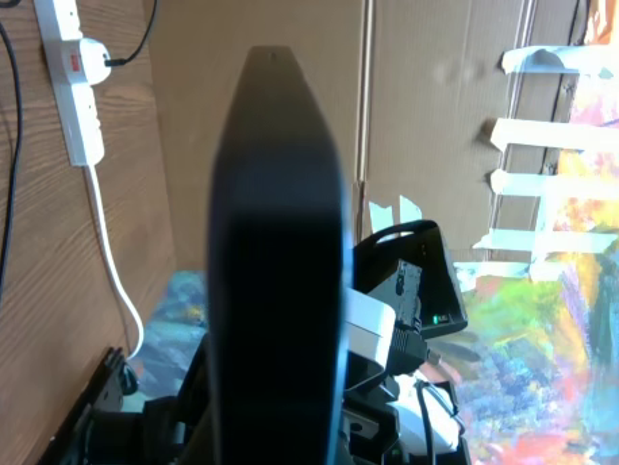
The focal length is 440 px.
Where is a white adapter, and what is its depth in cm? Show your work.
Location: (76, 53)
Opposite edges: (53, 85), (109, 73)
Span in pixels = sqrt((109 - 53)^2 + (85 - 73)^2) = 57 px
Real span ≈ 6.5 cm
Depth = focal length * real span / span in pixels = 440 * 6.5 / 57 = 50.2 cm
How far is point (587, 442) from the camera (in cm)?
128.4
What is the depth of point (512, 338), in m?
1.144
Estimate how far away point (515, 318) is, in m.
1.117
